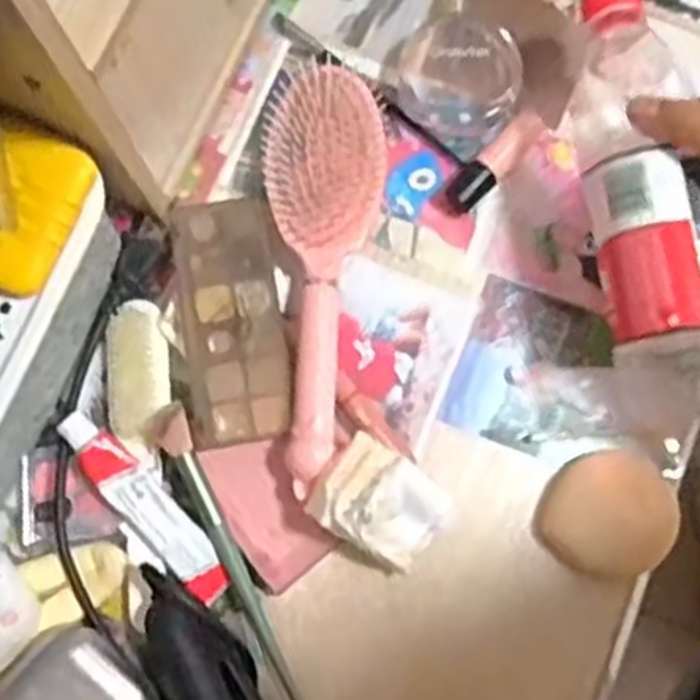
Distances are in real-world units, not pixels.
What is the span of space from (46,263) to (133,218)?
0.112 meters

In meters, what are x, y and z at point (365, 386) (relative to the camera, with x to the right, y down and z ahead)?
(0.009, 0.019, 0.528)

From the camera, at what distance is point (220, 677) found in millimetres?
476

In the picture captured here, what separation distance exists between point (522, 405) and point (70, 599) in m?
0.252

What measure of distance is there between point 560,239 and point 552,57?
106mm

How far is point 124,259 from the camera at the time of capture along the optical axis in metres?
0.518

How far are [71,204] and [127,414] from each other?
0.126 m

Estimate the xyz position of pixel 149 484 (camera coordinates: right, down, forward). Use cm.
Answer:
(-10.1, 6.7, 49.9)

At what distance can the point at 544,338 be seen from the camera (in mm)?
533

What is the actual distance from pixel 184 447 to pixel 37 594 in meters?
0.101

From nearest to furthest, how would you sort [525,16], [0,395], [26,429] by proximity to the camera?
1. [0,395]
2. [26,429]
3. [525,16]

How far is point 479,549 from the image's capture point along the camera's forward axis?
51.9 cm

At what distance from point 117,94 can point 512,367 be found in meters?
0.251

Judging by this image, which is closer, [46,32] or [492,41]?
[46,32]

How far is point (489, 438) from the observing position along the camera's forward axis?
526 millimetres

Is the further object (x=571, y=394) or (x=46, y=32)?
(x=571, y=394)

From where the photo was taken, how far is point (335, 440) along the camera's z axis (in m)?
0.502

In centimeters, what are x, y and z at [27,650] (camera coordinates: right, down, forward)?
(-15.4, 14.2, 47.9)

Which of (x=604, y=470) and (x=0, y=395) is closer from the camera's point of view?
(x=0, y=395)

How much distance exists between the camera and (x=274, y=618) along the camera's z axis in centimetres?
50.7

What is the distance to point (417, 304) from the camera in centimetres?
53.6

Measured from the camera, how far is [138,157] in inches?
18.80

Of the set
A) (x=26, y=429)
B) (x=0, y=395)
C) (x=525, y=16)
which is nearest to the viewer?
(x=0, y=395)
